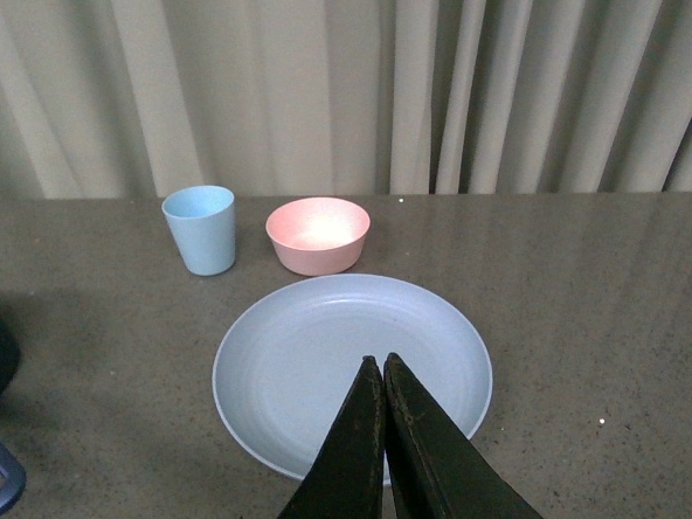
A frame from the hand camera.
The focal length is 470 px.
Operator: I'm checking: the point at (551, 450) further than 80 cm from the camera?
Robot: no
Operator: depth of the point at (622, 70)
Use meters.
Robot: 0.590
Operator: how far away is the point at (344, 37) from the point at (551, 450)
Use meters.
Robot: 0.502
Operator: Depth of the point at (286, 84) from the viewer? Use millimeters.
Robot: 599
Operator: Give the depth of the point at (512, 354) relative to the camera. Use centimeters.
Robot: 42.1
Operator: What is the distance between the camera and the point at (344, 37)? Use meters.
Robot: 0.576
